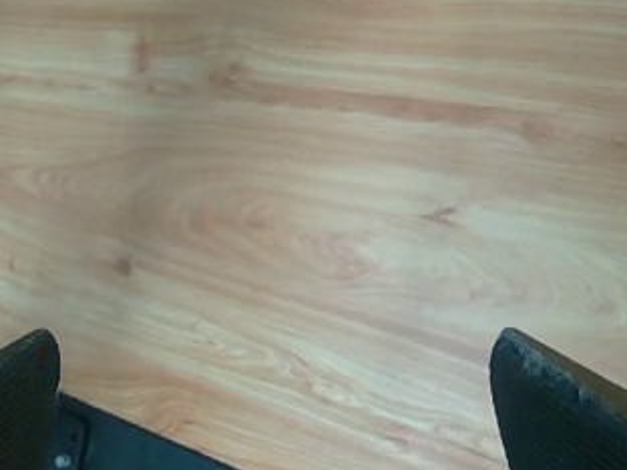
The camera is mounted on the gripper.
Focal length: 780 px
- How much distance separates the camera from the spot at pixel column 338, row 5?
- 20.9 inches
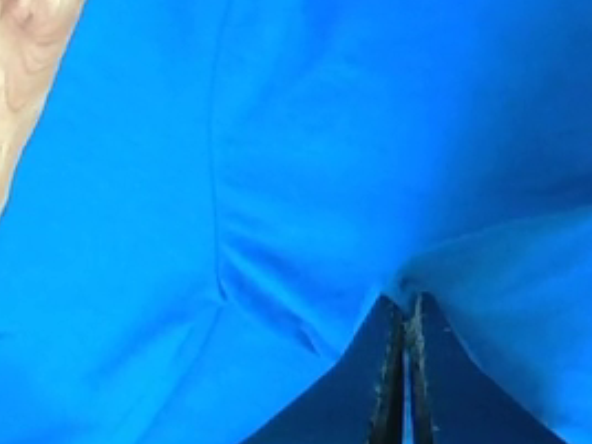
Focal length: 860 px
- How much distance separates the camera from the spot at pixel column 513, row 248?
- 8.2 inches
